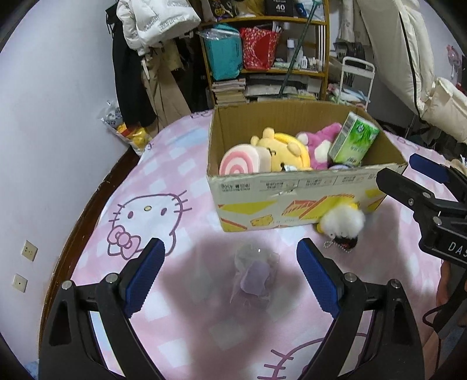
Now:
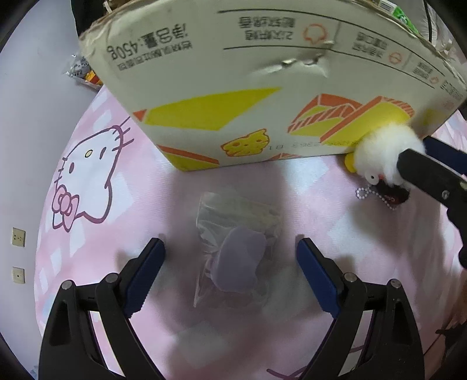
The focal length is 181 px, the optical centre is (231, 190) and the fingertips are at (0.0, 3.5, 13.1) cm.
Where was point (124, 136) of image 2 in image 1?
[183, 205]
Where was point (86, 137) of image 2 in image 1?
[143, 194]
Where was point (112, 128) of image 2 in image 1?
[170, 195]
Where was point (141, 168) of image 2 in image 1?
[199, 227]
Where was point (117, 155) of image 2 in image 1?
[179, 216]
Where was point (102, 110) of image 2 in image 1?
[155, 177]
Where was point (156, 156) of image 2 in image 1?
[209, 221]
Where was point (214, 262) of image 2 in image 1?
[242, 278]
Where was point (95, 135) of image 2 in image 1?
[153, 195]
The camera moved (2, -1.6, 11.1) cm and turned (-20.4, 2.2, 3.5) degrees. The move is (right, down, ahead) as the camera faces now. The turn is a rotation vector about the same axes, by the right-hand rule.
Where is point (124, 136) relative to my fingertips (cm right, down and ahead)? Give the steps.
In image 1: (183, 205)
Lens distortion: too large to triangulate
Depth by eye: about 15.4 cm
Right of the camera: about -10.8 cm
Down from the camera: about -5.4 cm
Offset = (right, down, depth) - fingertips = (-10.8, -5.4, 15.4) - (0.0, 3.5, 13.1) = (-10.8, -8.9, 2.3) cm
If I closed now, would that point be between the fingertips? no
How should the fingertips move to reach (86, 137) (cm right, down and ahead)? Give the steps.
In image 1: (143, 194)
Lens distortion: too large to triangulate
Depth by eye: about 18.4 cm
Right of the camera: about -20.3 cm
Down from the camera: about -7.5 cm
Offset = (right, down, depth) - fingertips = (-20.3, -7.5, 18.4) - (0.0, 3.5, 13.1) = (-20.3, -11.0, 5.3) cm
If I closed now, would that point be between the fingertips? no
